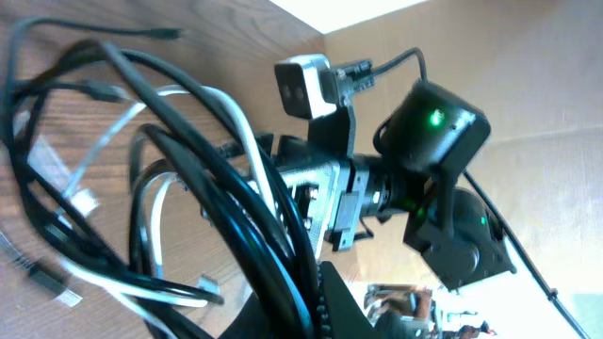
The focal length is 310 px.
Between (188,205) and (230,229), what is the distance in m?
0.383

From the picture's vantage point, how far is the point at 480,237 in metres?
0.246

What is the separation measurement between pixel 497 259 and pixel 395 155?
0.386 feet

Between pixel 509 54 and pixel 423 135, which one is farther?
pixel 509 54

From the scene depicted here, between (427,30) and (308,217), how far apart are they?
2.753ft

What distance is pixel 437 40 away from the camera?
0.830 m

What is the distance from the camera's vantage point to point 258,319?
6.1 centimetres

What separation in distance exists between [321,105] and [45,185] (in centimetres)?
25.8

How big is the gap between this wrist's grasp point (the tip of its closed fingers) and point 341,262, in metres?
0.839

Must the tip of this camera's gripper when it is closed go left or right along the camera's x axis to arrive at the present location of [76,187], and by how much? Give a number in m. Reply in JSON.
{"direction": "left", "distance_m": 0.224}

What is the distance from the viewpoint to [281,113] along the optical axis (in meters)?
0.677

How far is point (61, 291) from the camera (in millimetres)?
280

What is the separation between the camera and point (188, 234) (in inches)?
16.44

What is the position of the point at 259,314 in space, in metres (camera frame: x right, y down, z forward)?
(-0.009, 0.030, 0.063)

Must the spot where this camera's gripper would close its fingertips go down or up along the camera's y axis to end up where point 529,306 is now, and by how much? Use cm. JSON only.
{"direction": "down", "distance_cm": 8.4}

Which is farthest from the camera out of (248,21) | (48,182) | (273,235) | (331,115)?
(248,21)

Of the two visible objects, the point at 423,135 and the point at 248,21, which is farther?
the point at 248,21

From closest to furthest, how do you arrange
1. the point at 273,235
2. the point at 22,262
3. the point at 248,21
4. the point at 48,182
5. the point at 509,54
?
1. the point at 273,235
2. the point at 22,262
3. the point at 48,182
4. the point at 248,21
5. the point at 509,54

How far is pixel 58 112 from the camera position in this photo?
0.293 meters

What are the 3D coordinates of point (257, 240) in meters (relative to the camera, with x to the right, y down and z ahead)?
(-0.011, 0.016, 0.070)

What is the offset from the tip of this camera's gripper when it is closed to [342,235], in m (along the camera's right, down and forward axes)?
(0.027, 0.010, 0.107)

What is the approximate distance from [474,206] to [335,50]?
78.6cm

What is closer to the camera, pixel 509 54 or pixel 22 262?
pixel 22 262

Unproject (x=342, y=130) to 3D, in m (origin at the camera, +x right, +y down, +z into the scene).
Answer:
(0.028, -0.028, 0.219)

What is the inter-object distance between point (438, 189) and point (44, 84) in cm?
36.5

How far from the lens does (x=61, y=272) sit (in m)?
0.281

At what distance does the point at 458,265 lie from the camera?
24.7cm
